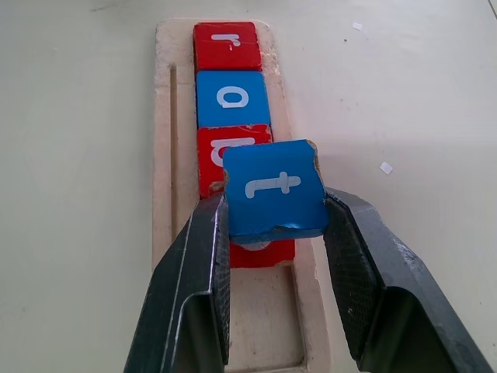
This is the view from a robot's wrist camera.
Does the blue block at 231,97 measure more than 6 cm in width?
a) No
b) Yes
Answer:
a
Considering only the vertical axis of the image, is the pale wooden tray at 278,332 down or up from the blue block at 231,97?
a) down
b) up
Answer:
a
